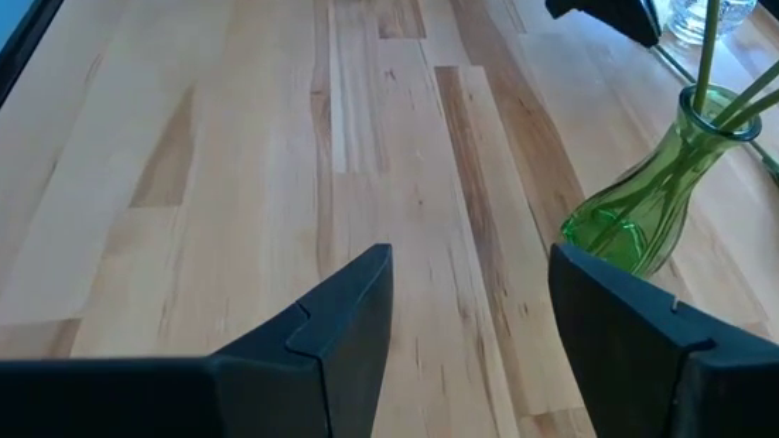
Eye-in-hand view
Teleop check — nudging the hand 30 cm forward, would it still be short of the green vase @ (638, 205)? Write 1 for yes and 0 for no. 0
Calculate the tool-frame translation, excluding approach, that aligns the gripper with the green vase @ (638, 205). right 9.9 cm and down 4.1 cm
